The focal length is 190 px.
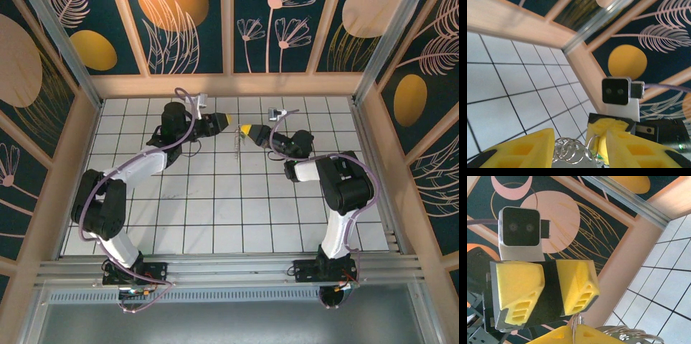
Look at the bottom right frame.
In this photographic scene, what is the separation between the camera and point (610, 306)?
741 mm

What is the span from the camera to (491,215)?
28.82 inches

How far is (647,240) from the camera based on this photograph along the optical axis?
0.769 m

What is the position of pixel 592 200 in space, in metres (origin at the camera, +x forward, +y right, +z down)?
(0.759, 0.052, -0.239)

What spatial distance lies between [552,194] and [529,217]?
0.584 m

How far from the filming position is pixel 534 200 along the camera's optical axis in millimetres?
745

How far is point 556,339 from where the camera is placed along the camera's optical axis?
7.4 cm

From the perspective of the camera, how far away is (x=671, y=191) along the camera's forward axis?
0.598 metres

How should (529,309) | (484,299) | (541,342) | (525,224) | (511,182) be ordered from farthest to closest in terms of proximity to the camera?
(511,182) → (525,224) → (484,299) → (529,309) → (541,342)

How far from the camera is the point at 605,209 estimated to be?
76.2 centimetres

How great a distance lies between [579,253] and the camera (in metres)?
0.757

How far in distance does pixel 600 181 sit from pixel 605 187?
31mm

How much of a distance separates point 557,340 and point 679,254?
0.529 metres

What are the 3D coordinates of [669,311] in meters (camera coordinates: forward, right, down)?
(0.418, 0.201, 0.114)

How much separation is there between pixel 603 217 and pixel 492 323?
65.8 centimetres

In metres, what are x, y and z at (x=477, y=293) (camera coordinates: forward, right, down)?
(0.240, -0.135, 0.044)

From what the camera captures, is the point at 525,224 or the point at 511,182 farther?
the point at 511,182

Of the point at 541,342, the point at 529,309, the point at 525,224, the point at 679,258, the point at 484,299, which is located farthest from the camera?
the point at 679,258

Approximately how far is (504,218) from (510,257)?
4.1cm

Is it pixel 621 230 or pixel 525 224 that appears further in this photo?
pixel 621 230

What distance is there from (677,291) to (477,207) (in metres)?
0.751

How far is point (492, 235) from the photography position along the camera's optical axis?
0.732 m

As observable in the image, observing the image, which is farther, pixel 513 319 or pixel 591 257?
pixel 591 257
